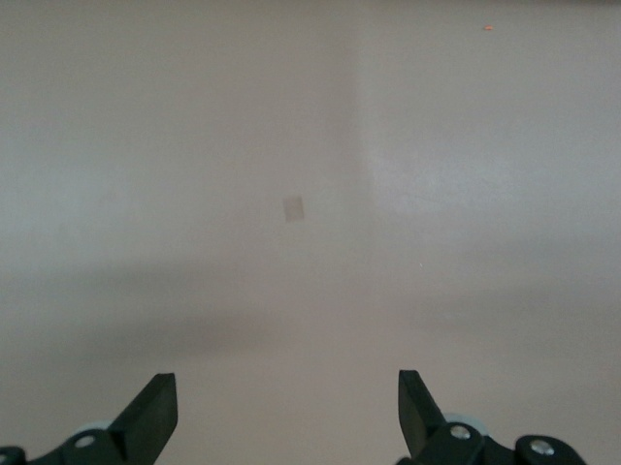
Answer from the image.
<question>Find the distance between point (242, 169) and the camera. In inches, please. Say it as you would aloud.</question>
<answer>eighteen inches</answer>
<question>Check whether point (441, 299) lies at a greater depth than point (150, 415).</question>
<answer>yes</answer>
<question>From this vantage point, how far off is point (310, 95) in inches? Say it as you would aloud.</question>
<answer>eighteen inches</answer>
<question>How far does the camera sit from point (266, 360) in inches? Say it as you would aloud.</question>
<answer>nineteen inches</answer>
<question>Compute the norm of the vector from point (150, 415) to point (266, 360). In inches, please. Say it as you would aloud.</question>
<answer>fourteen inches</answer>
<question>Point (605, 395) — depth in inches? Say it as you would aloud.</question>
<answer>twenty inches</answer>
